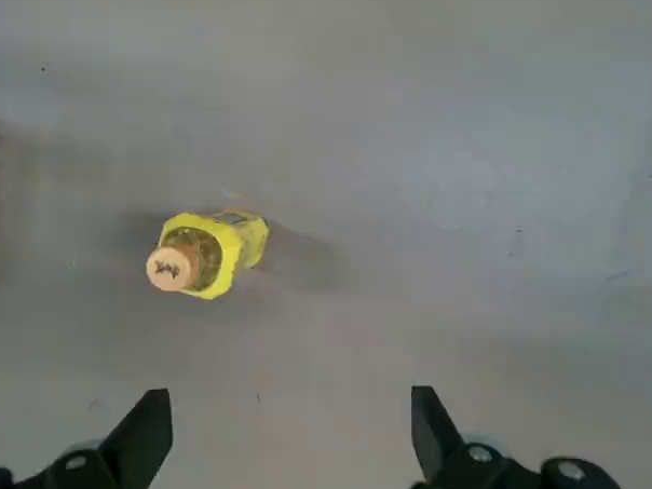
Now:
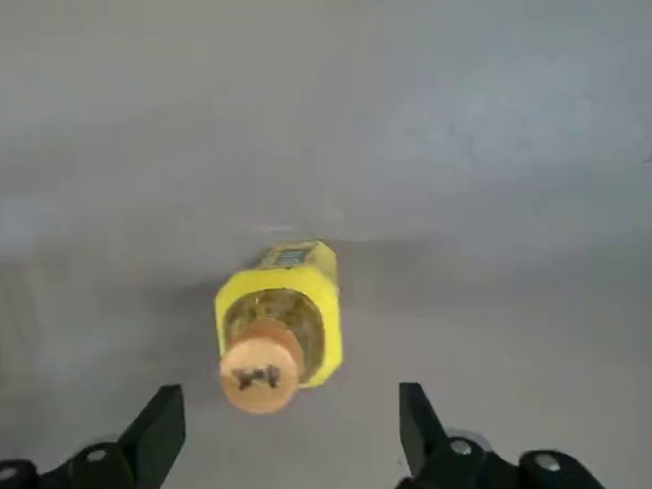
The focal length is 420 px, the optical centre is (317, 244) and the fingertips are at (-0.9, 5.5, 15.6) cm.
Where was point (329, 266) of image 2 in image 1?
[254, 235]
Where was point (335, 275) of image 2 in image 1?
[258, 244]
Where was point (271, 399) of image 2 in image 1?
[168, 284]
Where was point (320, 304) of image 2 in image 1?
[224, 251]
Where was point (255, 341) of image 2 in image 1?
[175, 251]
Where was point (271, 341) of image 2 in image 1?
[183, 254]
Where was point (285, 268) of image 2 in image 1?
[216, 221]
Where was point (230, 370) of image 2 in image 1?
[154, 260]
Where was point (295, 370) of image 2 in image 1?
[187, 276]
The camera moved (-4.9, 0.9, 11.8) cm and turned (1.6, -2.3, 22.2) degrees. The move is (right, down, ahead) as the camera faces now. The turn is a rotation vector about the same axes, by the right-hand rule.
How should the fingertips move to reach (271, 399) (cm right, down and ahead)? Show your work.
Match in image 1: (168, 284)
Lens distortion: small
Without the rotation = (168, 284) rotated by (-1.6, 2.3, -22.2) degrees = (214, 345)
Disparity in x = 214 - 271 = -57 px
Pixels from centre = 214 - 317 = -103 px
Depth = (focal length · move right - pixels from centre · move ahead) / disparity = (420 · (-4.9) - (-103) · 11.8) / (-57) = (-2058 - (-1215.4)) / (-57) = -842.6 / (-57) = 14.8 cm
Right of the camera = (x - centre x) · depth / focal length = (271 - 317) · 14.8 / 420 = -1.6 cm
Down from the camera = (y - centre y) · depth / focal length = (399 - 244) · 14.8 / 420 = 5.5 cm
Offset = (right, down, depth) - fingertips = (-1.6, 5.5, 14.8) - (-0.9, 5.5, 15.6) = (-0.7, 0.0, -0.8) cm
Between the fingers? yes
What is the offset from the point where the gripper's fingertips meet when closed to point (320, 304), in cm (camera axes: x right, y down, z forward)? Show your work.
Match in image 1: (224, 251)
Lens distortion: small
Without the rotation = (224, 251) rotated by (-1.6, 2.3, -22.2) degrees = (253, 294)
Disparity in x = 253 - 320 = -67 px
Pixels from centre = 253 - 317 = -64 px
Depth = (focal length · move right - pixels from centre · move ahead) / disparity = (420 · (-4.9) - (-64) · 11.8) / (-67) = (-2058 - (-755.2)) / (-67) = -1302.8 / (-67) = 19.4 cm
Right of the camera = (x - centre x) · depth / focal length = (320 - 317) · 19.4 / 420 = 0.1 cm
Down from the camera = (y - centre y) · depth / focal length = (304 - 244) · 19.4 / 420 = 2.8 cm
Offset = (right, down, depth) - fingertips = (0.1, 2.8, 19.4) - (-0.9, 5.5, 15.6) = (1.0, -2.7, 3.8) cm
Between the fingers? no
